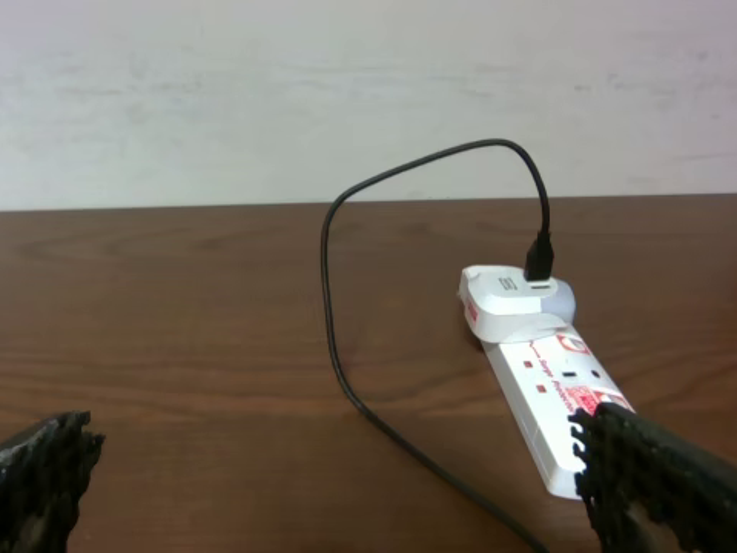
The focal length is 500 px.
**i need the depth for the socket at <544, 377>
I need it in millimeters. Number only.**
308

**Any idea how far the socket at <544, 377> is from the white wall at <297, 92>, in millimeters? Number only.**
402

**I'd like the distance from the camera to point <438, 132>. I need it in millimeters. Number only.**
582

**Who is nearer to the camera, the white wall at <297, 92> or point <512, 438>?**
point <512, 438>

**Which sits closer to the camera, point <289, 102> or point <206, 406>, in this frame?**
point <206, 406>

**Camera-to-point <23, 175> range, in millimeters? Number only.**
565

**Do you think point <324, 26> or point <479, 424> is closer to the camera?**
point <479, 424>

